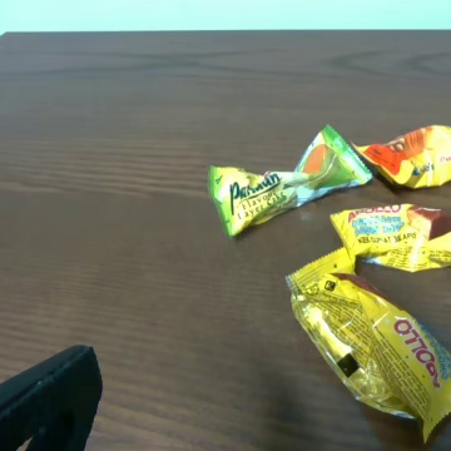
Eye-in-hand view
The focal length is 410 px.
If things can only be pushed leftward in the camera's view, which of the Apollo packet @ [436, 152] or the green packet @ [252, 196] should be pushed to widen the gap between them? -> the green packet
Pushing the Apollo packet @ [436, 152] away from the green packet @ [252, 196]: right or left, camera view? -> right
If the yellow packet @ [400, 371] is ranked as less distant from the camera than the Apollo packet @ [436, 152], is that ranking correct or wrong? -> correct
Ranking the objects by how close they appear to the image's bottom edge, closest first, does the yellow packet @ [400, 371] rank above the Apollo packet @ [436, 152]? -> yes
